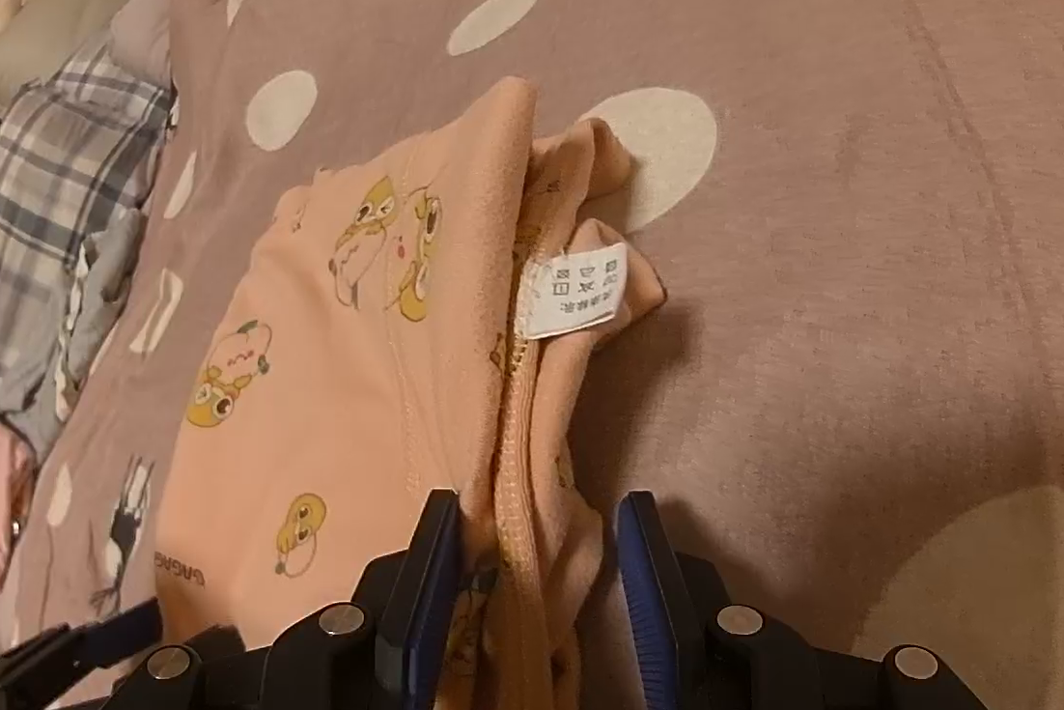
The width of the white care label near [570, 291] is 2 cm.
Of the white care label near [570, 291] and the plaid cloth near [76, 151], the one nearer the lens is the white care label.
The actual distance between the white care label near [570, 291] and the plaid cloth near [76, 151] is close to 89 cm.
